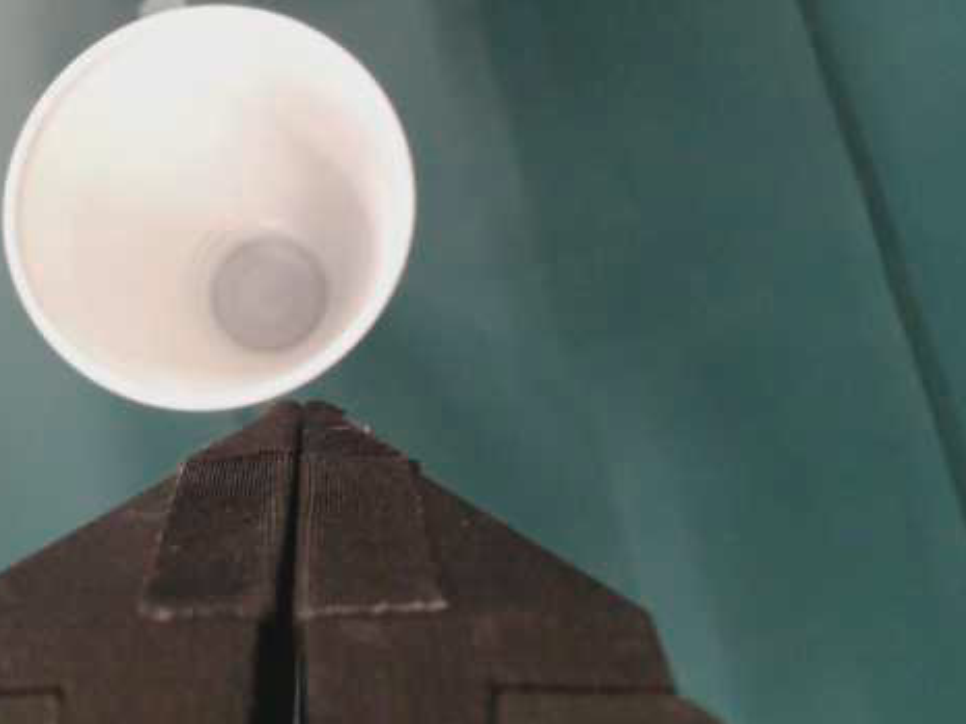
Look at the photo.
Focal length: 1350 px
> Measure the width of the white paper cup from the image. (Unit: centimetres)
8.0
> What's the camera's distance to the white paper cup? (Unit: centimetres)
31.5
